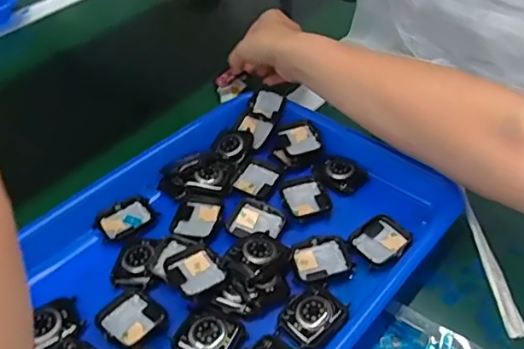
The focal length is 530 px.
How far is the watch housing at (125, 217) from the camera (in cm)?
42.6
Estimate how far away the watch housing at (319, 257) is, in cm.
39.8
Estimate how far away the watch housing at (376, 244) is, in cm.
40.9
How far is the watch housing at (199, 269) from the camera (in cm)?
37.7
